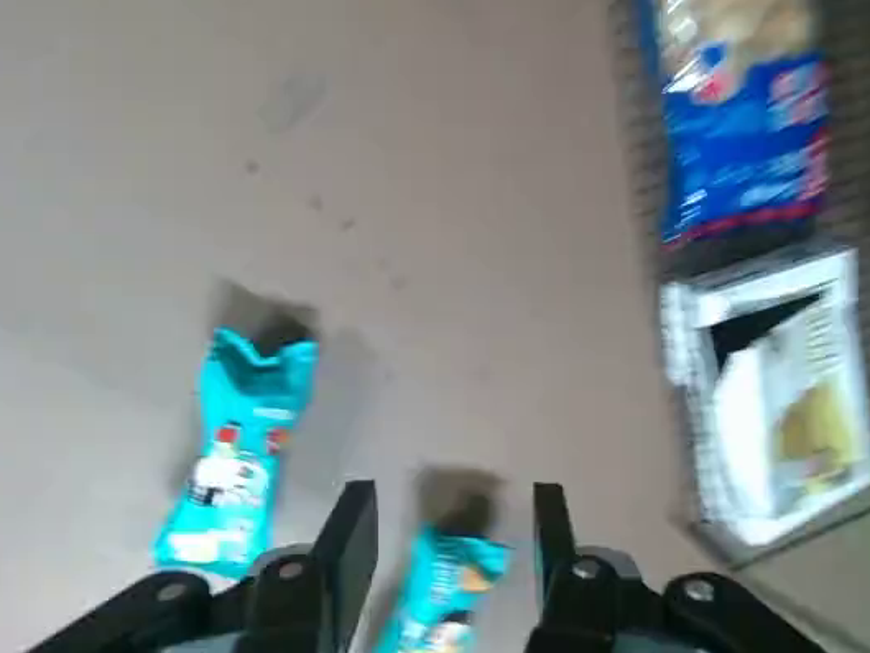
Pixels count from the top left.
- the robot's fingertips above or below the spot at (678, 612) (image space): above
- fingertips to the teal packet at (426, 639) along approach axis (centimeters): 18.2
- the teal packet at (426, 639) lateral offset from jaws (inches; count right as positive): -1.1
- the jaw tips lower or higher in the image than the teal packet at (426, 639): higher
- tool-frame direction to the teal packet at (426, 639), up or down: down
